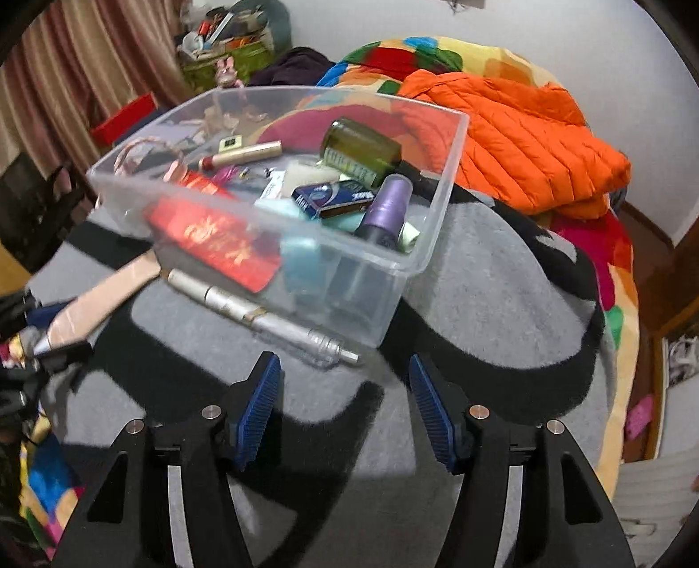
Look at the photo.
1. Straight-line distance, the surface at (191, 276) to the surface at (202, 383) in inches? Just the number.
3.0
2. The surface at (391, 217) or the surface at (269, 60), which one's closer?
surface at (391, 217)
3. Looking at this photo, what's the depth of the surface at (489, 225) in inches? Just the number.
6.8
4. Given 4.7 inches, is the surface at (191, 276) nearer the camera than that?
No.
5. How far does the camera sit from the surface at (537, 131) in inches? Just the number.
12.4
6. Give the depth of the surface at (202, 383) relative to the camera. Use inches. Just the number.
4.8
